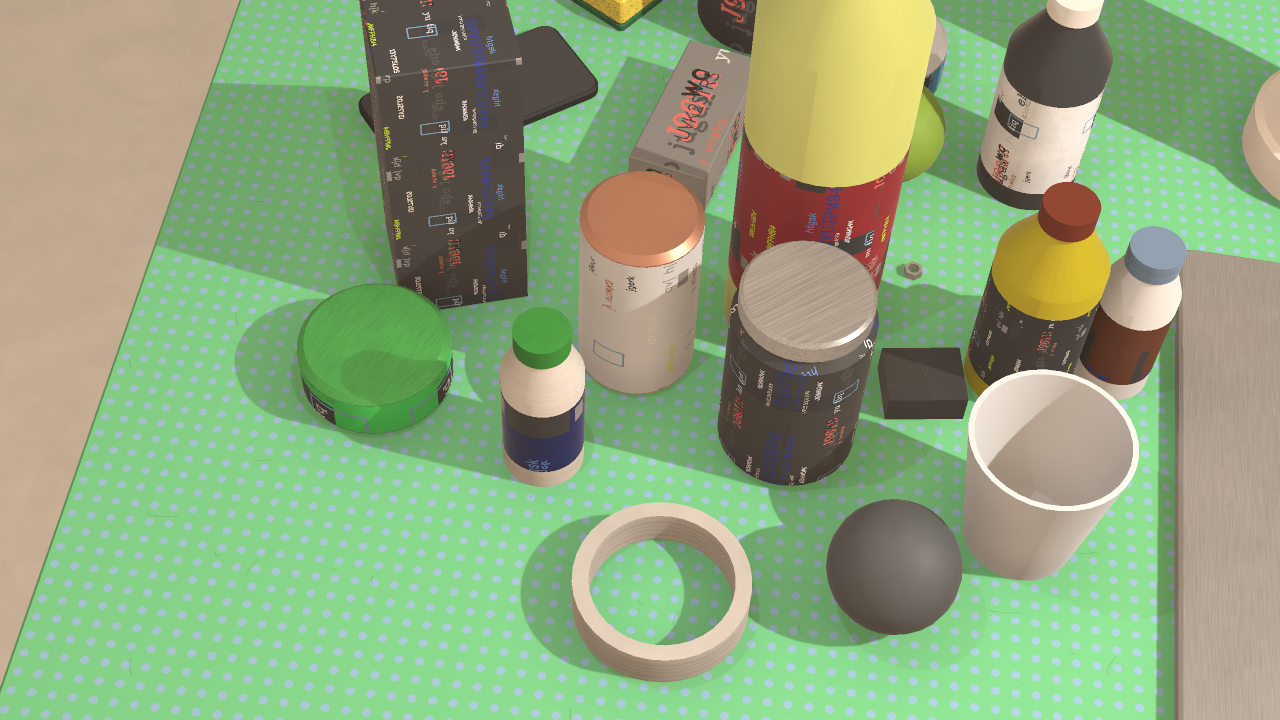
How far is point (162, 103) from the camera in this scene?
234.9 centimetres

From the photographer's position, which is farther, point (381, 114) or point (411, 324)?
point (411, 324)

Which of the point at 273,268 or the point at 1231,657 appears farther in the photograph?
the point at 273,268

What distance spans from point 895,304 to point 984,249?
7.2 cm

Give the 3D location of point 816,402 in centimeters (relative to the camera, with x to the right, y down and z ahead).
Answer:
(9.0, 2.2, 95.5)

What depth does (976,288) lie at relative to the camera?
3.648ft

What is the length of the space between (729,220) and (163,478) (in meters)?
0.368

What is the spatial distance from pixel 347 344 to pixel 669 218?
0.641ft

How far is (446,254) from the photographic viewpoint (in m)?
1.050

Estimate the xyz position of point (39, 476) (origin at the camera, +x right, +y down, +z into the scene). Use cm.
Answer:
(-64.8, 12.6, 201.7)

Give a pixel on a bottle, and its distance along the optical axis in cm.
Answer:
(1040, 290), 97.6 cm

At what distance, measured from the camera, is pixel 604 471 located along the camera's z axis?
1.026m

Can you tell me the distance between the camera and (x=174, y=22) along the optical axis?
7.989 feet

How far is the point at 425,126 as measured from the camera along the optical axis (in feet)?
3.164

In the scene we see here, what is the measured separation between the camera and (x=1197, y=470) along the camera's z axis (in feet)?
3.363

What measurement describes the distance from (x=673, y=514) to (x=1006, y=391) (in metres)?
0.185

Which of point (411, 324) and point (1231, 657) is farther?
point (411, 324)

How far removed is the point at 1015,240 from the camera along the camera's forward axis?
0.985m
